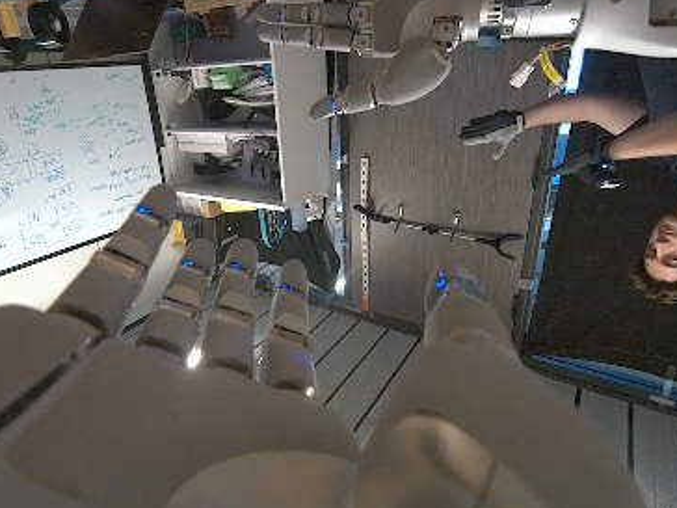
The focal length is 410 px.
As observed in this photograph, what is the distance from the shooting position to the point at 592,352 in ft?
6.180

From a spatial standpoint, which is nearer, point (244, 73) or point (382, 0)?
point (382, 0)

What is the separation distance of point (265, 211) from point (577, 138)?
4.499 feet

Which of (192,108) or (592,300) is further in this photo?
(192,108)

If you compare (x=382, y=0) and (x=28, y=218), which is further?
(x=28, y=218)

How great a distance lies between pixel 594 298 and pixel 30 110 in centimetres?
240.4

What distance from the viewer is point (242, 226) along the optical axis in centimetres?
235.3

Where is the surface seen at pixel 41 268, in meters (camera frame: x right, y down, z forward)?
(-1.430, 0.067, 1.874)

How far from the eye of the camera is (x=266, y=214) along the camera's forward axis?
2.112 m

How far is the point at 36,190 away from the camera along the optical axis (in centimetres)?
165.3

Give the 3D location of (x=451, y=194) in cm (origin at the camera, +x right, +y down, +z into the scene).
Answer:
(50.2, -24.7, 192.7)

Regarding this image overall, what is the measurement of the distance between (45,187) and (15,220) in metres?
0.174

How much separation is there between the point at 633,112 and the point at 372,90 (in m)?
1.294

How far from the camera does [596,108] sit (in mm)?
1345

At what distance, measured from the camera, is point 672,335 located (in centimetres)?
172.0

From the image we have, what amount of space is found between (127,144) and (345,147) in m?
1.044

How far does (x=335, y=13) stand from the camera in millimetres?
377

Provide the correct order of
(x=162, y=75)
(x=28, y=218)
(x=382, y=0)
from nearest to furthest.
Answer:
(x=382, y=0) → (x=28, y=218) → (x=162, y=75)

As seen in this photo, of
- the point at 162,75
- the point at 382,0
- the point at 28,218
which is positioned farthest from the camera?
the point at 162,75

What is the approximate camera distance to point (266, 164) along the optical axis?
201.2 centimetres

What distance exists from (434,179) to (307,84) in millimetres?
694

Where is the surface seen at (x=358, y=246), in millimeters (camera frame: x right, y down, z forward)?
(95, -34, 2233)

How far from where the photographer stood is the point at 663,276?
51.58 inches
